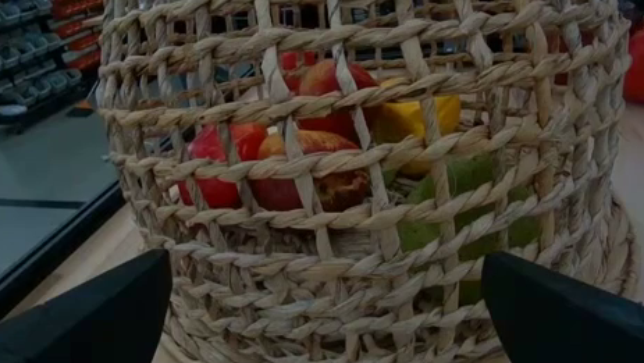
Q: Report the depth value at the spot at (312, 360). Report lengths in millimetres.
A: It's roughly 220 millimetres from the lens.
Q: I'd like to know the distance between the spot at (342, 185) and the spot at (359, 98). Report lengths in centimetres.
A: My estimate is 4.0 centimetres.
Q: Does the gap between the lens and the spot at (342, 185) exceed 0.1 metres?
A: Yes.
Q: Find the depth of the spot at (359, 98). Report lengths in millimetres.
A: 170 millimetres, roughly.
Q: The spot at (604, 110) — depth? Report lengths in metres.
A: The depth is 0.216 metres.
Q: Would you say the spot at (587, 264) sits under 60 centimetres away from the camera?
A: Yes.
